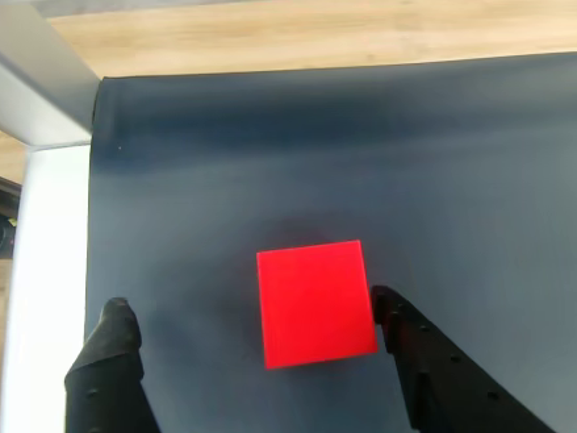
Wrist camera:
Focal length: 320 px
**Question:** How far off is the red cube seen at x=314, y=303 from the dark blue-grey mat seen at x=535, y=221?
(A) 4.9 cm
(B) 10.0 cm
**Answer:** (B) 10.0 cm

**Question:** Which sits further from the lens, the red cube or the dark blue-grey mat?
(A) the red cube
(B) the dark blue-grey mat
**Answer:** (B) the dark blue-grey mat

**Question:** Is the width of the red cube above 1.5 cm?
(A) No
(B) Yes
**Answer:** (B) Yes

